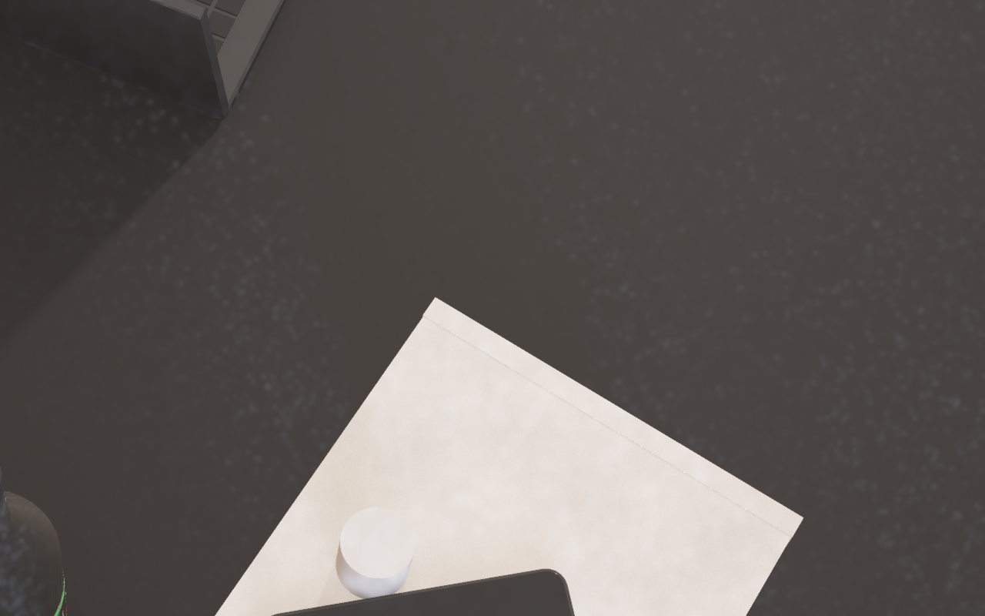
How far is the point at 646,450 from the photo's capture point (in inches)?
46.81

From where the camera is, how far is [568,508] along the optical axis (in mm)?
1170

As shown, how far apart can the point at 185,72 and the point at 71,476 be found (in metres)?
0.255

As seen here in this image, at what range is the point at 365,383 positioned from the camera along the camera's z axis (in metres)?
1.475

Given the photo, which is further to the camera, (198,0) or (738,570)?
(198,0)

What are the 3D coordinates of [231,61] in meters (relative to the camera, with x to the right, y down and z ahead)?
(-0.169, -0.160, 1.548)

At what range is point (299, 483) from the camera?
56.72 inches

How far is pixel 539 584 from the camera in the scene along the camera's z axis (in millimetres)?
1143

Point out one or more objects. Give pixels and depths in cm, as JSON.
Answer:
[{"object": "cap", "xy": [375, 553], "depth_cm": 111.5}]

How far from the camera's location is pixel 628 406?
1490 millimetres

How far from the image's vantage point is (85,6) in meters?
1.413

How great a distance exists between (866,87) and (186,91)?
45.9 cm

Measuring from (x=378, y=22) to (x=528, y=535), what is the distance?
53.0 cm

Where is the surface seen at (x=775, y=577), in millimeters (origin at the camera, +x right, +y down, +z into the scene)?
(172, 164, 1453)

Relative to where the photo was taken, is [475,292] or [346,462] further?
[475,292]

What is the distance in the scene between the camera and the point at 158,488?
142.8cm

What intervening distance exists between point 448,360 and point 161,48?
34.9 centimetres

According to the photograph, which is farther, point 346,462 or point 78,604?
point 78,604
